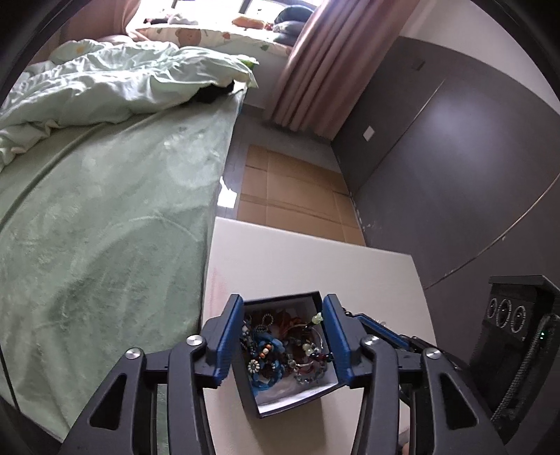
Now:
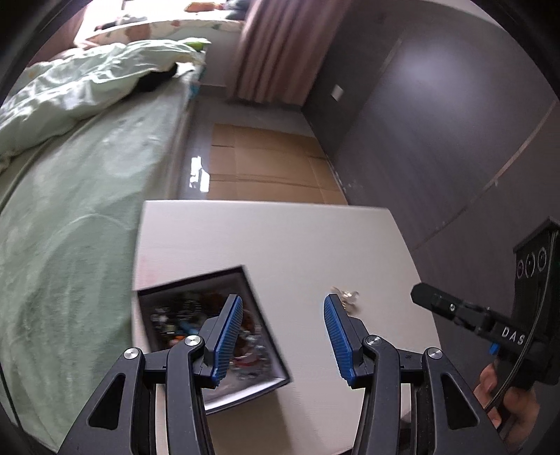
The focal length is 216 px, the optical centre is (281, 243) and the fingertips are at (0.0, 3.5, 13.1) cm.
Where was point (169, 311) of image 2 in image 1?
[250, 323]
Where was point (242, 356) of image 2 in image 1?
[304, 364]
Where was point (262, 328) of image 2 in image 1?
[323, 341]
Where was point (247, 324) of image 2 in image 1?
[309, 337]
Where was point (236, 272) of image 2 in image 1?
[310, 296]
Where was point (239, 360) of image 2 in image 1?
[301, 368]
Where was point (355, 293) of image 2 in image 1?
[382, 322]
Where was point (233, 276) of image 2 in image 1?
[304, 299]
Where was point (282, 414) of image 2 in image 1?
[323, 419]
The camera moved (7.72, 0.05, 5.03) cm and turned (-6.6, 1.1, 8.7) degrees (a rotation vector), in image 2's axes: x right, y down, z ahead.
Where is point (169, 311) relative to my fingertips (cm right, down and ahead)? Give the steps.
Same point in image 1: (250, 323)
Lens distortion: too large to triangulate
Estimated depth ≈ 17.5 cm
Right of the camera ≈ -10.4 cm
Down from the camera ≈ 6.3 cm
Offset = (right, down, depth) − fingertips = (-10.4, 6.3, 17.5) − (0.0, 3.5, 13.1) = (-10.4, 2.8, 4.4) cm
Would the fingertips close on that exact spot? no
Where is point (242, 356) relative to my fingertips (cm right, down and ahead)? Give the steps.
Same point in image 1: (304, 364)
Lens distortion: too large to triangulate
Estimated depth ≈ 18.3 cm
Right of the camera ≈ -3.7 cm
Down from the camera ≈ 10.7 cm
Offset = (right, down, depth) − fingertips = (-3.7, 10.7, 18.3) − (0.0, 3.5, 13.1) = (-3.7, 7.2, 5.2) cm
Would the fingertips close on that exact spot? no
